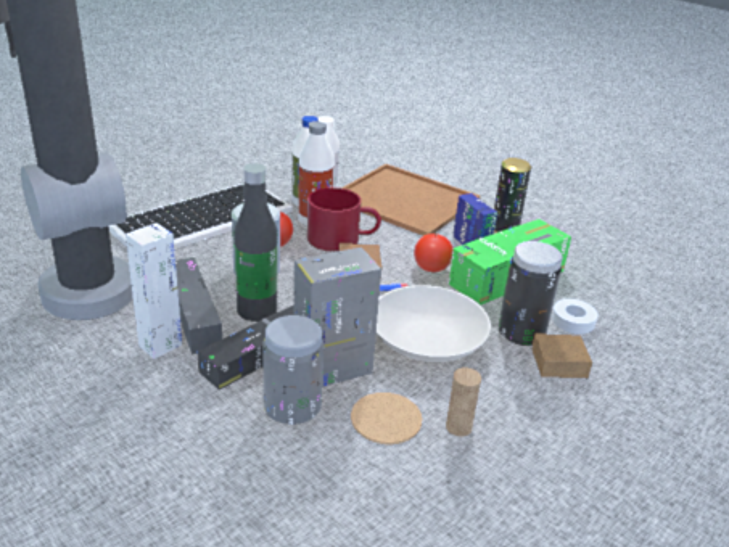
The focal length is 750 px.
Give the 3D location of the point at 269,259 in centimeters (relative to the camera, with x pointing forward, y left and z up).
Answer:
(104.8, 13.2, 1.9)

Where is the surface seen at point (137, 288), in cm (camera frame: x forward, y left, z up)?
(96.8, 29.2, -2.0)

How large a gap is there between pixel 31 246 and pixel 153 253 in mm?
410

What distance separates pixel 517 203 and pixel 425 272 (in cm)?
22.6

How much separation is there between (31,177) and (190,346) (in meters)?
0.300

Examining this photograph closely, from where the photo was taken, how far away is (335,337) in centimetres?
94.7

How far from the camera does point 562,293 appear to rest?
3.969ft

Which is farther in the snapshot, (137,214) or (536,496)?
(137,214)

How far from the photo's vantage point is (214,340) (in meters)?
1.025

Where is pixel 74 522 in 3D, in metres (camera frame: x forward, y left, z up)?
(0.783, 0.300, -0.258)

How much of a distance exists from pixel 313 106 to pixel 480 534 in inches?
51.04

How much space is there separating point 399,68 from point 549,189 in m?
0.816

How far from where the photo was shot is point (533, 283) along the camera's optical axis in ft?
3.353

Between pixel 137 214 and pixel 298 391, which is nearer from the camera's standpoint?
pixel 298 391

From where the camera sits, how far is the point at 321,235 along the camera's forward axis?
1264 mm

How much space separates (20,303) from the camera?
109.8 centimetres

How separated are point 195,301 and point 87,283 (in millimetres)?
160

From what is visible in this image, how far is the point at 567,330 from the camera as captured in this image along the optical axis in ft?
3.677

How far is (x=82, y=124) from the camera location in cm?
96.5

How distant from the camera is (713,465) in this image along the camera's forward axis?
90.6 centimetres
